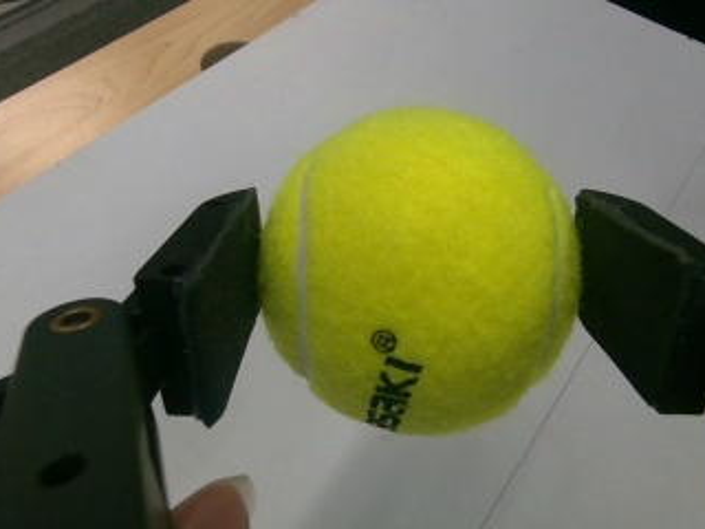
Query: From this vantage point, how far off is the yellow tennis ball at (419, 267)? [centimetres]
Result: 8.3
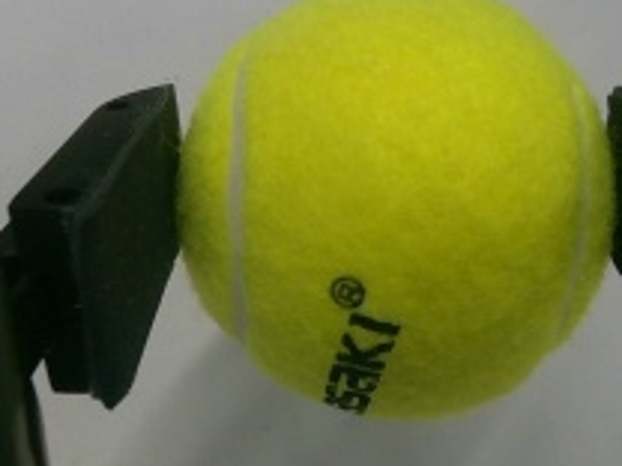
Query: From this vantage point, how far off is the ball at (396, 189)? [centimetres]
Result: 8.3
